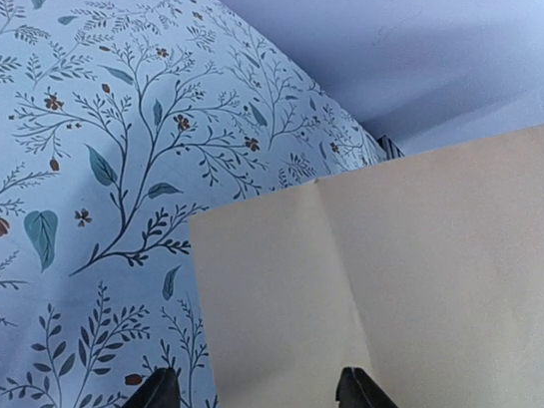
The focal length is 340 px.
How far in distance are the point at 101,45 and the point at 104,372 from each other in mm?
250

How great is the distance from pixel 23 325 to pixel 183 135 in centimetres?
18.3

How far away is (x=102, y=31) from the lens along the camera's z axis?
0.252 metres

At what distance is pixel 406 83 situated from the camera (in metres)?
0.563

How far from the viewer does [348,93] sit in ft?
1.941

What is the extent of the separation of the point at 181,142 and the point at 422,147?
22.08 inches

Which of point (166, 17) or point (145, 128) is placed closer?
point (145, 128)

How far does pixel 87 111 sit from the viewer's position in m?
0.206

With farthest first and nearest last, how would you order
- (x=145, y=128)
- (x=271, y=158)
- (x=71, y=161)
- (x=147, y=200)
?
(x=271, y=158)
(x=145, y=128)
(x=147, y=200)
(x=71, y=161)

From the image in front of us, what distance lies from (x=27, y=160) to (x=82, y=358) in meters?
0.115

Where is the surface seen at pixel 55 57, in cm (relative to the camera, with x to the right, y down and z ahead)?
(-16.2, -11.2, 20.4)

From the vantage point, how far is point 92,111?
8.22 inches

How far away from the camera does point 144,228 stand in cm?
19.6

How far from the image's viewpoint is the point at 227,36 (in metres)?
0.404

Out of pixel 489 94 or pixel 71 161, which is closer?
pixel 71 161

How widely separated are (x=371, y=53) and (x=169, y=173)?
1.500 feet

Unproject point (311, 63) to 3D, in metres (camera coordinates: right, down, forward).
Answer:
(0.071, -0.245, 0.558)

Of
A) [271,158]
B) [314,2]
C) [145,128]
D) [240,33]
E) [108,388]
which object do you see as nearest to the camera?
[108,388]

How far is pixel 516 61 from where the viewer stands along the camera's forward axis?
483 millimetres

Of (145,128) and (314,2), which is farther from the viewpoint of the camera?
(314,2)

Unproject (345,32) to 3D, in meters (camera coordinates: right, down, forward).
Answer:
(0.126, -0.288, 0.515)

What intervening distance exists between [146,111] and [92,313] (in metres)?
0.159

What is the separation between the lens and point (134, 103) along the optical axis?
0.785 feet
